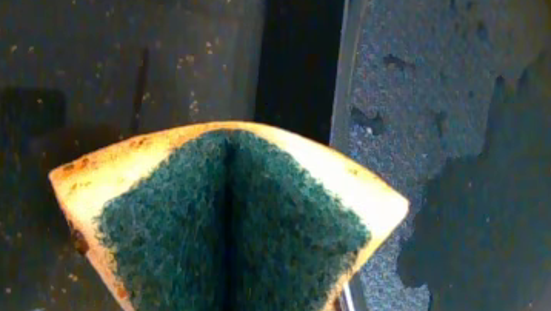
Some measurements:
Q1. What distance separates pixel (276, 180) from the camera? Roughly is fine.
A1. 7 cm

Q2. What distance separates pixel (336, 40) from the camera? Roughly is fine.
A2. 15 cm

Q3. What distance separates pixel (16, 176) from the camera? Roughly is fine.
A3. 14 cm

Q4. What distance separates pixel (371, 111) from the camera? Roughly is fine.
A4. 20 cm

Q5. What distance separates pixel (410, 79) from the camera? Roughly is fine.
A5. 21 cm

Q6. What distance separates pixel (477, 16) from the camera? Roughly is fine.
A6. 23 cm

